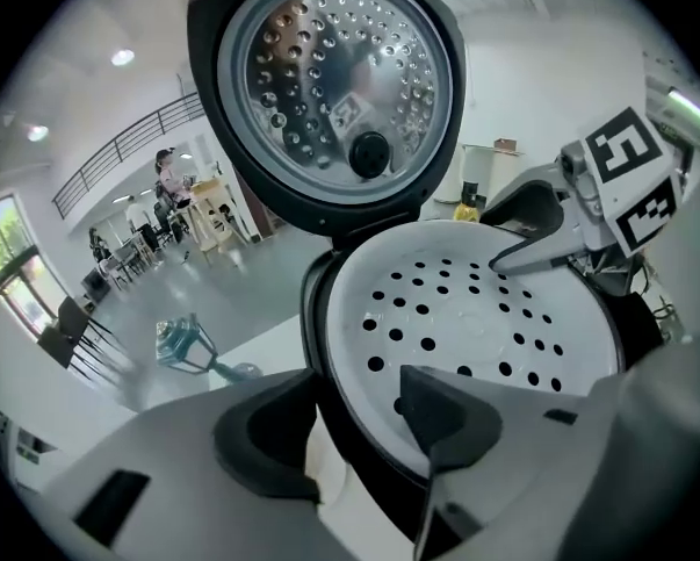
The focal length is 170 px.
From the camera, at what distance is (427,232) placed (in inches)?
5.96

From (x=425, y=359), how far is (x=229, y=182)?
2196 millimetres

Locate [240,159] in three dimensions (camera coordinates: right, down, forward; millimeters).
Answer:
(-78, -86, 100)

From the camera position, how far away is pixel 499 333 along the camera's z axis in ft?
0.360

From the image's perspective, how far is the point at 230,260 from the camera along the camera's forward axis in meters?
1.820

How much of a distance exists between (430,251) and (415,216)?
0.289 ft

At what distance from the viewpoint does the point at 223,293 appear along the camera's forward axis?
4.786 ft

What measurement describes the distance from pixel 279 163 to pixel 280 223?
2305 mm

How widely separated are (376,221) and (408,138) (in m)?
0.102

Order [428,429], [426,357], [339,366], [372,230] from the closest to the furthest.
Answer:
[428,429] → [339,366] → [426,357] → [372,230]

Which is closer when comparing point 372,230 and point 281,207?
point 281,207

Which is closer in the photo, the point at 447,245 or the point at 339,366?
the point at 339,366

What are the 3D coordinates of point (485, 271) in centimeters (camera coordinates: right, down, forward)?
(12.7, -0.9, 13.9)

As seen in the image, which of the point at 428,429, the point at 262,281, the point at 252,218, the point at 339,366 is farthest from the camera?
the point at 252,218

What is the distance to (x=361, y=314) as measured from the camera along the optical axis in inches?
4.92

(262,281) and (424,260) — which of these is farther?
(262,281)

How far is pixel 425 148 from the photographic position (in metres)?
0.171

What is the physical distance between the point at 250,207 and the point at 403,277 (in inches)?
83.77

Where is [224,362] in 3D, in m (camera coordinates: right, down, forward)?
(-0.275, 0.178, 0.317)

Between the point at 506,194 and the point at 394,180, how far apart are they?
0.136 metres

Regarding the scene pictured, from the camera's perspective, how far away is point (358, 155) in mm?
148

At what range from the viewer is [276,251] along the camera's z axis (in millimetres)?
1763

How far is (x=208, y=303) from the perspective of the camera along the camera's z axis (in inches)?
55.07
